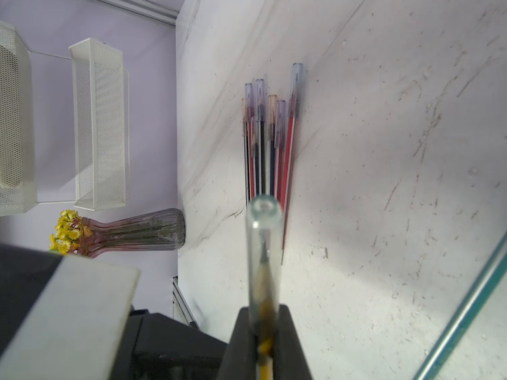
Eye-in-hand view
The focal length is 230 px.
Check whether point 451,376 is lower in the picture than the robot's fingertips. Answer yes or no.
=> Yes.
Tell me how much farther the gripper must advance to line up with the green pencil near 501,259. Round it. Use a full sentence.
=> The remaining forward travel before the fingers are even with the green pencil near 501,259 is 2 cm.
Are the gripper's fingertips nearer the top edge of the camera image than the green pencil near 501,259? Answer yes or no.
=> No.
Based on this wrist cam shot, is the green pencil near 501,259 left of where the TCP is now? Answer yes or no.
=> No
